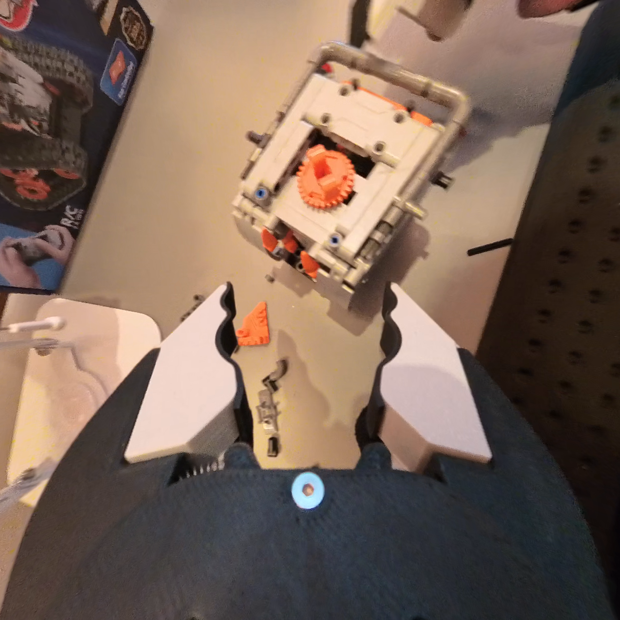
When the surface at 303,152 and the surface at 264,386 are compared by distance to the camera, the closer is the surface at 303,152.
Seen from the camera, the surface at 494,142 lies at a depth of 20.9 centimetres.
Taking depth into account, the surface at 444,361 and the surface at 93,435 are 9.8 centimetres apart.
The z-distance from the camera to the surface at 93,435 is 6.2 centimetres.
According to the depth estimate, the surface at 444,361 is 8.3 centimetres from the camera.
